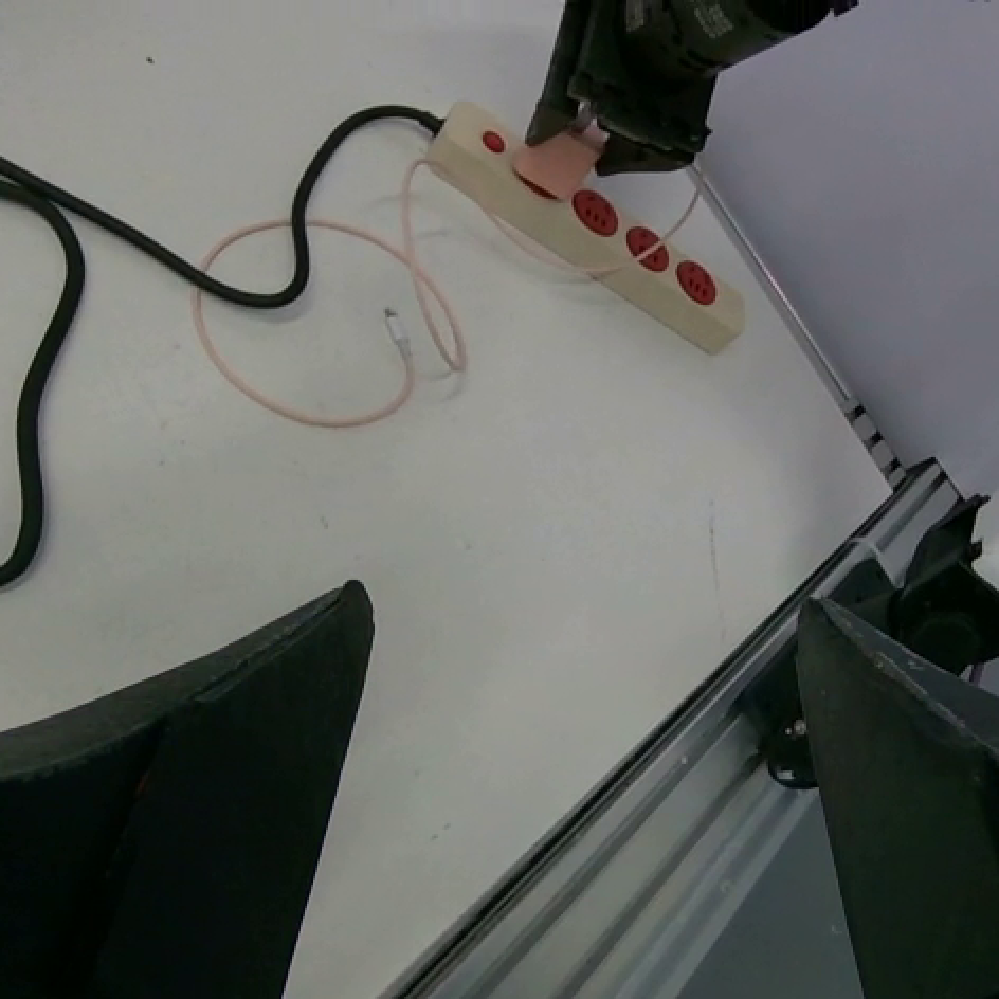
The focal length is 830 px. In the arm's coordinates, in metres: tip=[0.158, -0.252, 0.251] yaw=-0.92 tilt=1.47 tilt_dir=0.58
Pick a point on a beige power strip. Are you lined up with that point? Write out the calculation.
Beige power strip: at (591, 233)
Spot straight below the gripper: (224, 821)
Gap right in the image ≈ 0.125 m
Gap up in the image ≈ 0.385 m
Image right, in the arm's axes = (cos(yaw), sin(yaw)) = (cos(-0.92), sin(-0.92)) = (0.606, -0.796)
Image up, in the arm's axes = (-sin(yaw), cos(yaw)) = (0.796, 0.606)
Move = gap right * image right + gap up * image up = 0.125 * (0.606, -0.796) + 0.385 * (0.796, 0.606) = (0.382, 0.134) m
Target = tip + move = (0.158, -0.252) + (0.382, 0.134) = (0.540, -0.118) m
Distance to move = sqrt(0.382^2 + 0.134^2) = 0.405 m
Lined up (within 0.02 m)? 0.405 >= 0.02, so no
